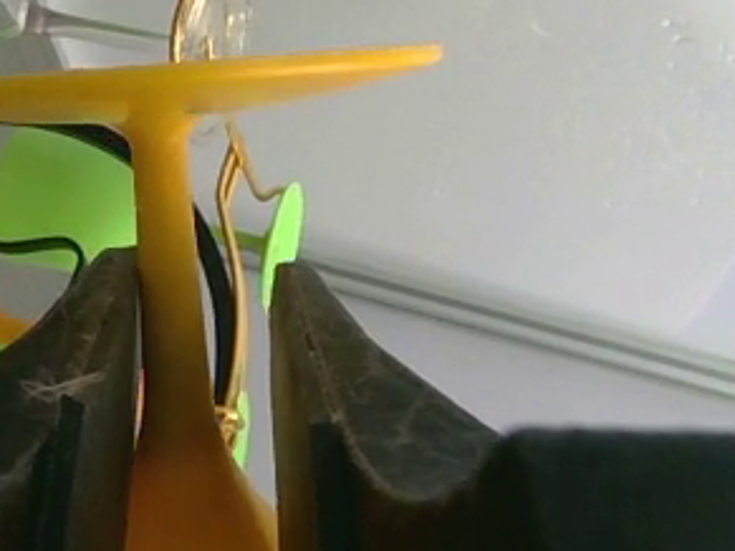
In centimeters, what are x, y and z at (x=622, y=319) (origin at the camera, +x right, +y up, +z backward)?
(24.3, -4.0, -101.7)

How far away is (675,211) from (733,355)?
25.2 centimetres

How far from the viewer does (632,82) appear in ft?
2.31

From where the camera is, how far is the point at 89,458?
0.271 ft

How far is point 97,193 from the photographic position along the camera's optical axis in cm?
53.8

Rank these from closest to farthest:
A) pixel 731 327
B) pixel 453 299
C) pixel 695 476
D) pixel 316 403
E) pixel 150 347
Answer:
pixel 695 476 < pixel 316 403 < pixel 150 347 < pixel 731 327 < pixel 453 299

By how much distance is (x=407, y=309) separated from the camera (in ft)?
3.47

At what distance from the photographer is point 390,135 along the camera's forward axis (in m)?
0.83

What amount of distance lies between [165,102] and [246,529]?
0.06 m

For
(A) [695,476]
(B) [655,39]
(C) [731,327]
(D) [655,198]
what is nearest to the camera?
(A) [695,476]

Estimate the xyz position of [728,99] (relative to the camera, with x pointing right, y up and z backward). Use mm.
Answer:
(241, 120, -699)

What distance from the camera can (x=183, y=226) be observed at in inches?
5.52

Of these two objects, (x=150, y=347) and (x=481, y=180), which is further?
(x=481, y=180)

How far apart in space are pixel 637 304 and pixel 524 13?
39.8 centimetres

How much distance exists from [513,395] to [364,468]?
3.191 ft

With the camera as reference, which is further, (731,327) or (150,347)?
(731,327)

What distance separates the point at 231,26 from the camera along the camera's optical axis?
0.39 meters

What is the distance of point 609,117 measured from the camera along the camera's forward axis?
744 mm

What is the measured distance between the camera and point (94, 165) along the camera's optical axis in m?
0.54

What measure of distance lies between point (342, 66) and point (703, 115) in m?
0.63

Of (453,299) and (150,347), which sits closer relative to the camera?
(150,347)

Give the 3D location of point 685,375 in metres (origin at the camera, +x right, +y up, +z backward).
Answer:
(0.304, -0.093, -1.034)

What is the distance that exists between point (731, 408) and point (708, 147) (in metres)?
0.37
